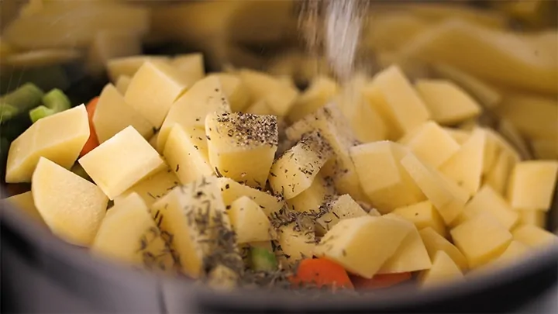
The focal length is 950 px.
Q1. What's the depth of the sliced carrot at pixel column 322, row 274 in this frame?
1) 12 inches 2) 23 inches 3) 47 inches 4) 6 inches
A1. 1)

